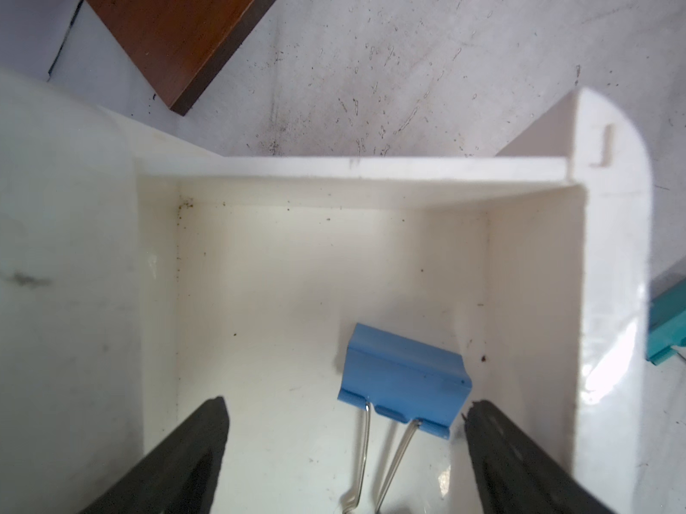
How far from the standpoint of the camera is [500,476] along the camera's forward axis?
80mm

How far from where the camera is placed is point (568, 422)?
0.068 m

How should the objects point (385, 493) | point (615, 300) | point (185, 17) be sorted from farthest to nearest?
point (185, 17), point (385, 493), point (615, 300)

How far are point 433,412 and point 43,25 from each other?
42.3 centimetres

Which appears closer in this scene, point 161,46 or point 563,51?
point 563,51

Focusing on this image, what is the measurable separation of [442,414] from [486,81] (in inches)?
7.96

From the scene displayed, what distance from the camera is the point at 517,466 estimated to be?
0.233 feet

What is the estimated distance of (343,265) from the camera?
14.1 cm

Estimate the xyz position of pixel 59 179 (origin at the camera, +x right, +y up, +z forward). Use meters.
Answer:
(-0.061, 0.016, 0.064)

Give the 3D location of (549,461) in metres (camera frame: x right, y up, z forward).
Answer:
(0.049, -0.045, 0.067)

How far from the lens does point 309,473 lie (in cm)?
15.1

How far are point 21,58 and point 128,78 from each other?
0.093 meters

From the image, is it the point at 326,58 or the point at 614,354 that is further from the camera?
the point at 326,58

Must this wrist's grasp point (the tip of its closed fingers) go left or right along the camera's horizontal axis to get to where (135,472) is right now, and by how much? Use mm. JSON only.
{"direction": "left", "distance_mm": 50}

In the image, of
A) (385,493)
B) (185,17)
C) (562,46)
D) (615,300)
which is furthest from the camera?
(185,17)

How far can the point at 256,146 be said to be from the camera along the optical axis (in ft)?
0.798

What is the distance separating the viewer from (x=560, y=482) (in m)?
0.061

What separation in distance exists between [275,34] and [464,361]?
262 mm

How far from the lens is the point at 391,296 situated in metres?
0.137

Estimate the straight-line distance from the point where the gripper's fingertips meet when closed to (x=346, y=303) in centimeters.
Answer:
5.4

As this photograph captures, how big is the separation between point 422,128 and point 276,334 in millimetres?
168

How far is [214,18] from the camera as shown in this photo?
0.227 meters

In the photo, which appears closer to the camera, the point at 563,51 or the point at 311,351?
the point at 311,351

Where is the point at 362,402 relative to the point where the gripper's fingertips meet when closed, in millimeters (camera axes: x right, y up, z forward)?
(5, -12, 34)

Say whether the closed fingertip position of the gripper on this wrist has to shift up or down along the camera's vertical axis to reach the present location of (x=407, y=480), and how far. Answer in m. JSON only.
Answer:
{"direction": "down", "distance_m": 0.054}

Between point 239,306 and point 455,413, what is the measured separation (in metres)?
0.111

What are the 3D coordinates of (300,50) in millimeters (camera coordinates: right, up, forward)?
(-34, 155, 230)
